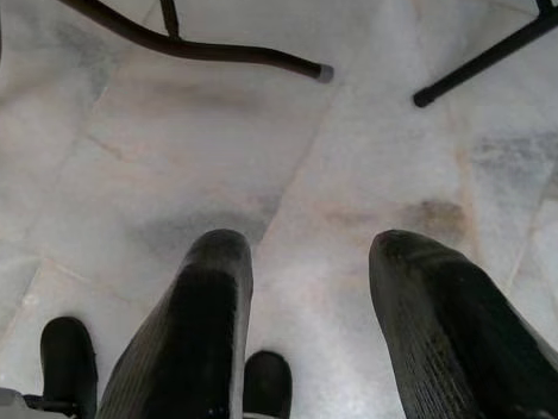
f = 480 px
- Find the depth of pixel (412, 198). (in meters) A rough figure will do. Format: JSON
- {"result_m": 0.69}
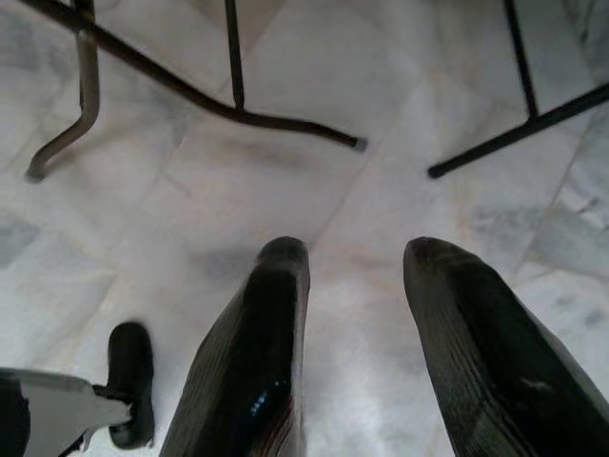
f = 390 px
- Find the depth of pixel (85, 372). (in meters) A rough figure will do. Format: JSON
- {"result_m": 0.64}
